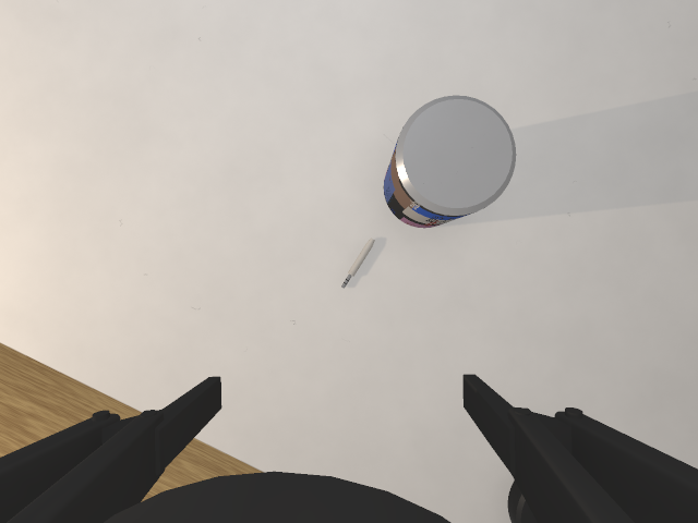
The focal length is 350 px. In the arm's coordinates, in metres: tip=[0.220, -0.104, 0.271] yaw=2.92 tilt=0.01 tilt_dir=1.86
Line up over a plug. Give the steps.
Plug: at (359, 260)
Where the gripper would land: (350, 317)
Offset right in the picture ≈ 0.010 m
Offset up in the picture ≈ 0.052 m
Picture right, in the arm's axes = (cos(yaw), sin(yaw)) = (cos(2.92), sin(2.92)) = (-0.976, 0.220)
Picture up, in the arm's axes = (-sin(yaw), cos(yaw)) = (-0.220, -0.976)
Move = offset right * picture right + offset up * picture up = 0.010 * (-0.976, 0.220) + 0.052 * (-0.220, -0.976) = (-0.021, -0.049) m
Goal = tip + move = (0.220, -0.104) + (-0.021, -0.049) = (0.199, -0.153) m
Length of the move = sqrt((-0.021)^2 + (-0.049)^2) = 0.053 m
Already lined up (within 0.02 m)? 0.053 >= 0.02, so no
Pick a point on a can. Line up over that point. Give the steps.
Can: at (449, 161)
Where the gripper would land: (350, 317)
Offset right in the picture ≈ 0.066 m
Offset up in the picture ≈ 0.114 m
Picture right, in the arm's axes = (cos(yaw), sin(yaw)) = (cos(2.92), sin(2.92)) = (-0.976, 0.220)
Picture up, in the arm's axes = (-sin(yaw), cos(yaw)) = (-0.220, -0.976)
Move = offset right * picture right + offset up * picture up = 0.066 * (-0.976, 0.220) + 0.114 * (-0.220, -0.976) = (-0.089, -0.097) m
Goal = tip + move = (0.220, -0.104) + (-0.089, -0.097) = (0.131, -0.201) m
Length of the move = sqrt((-0.089)^2 + (-0.097)^2) = 0.132 m
Already lined up (within 0.02 m)? 0.132 >= 0.02, so no
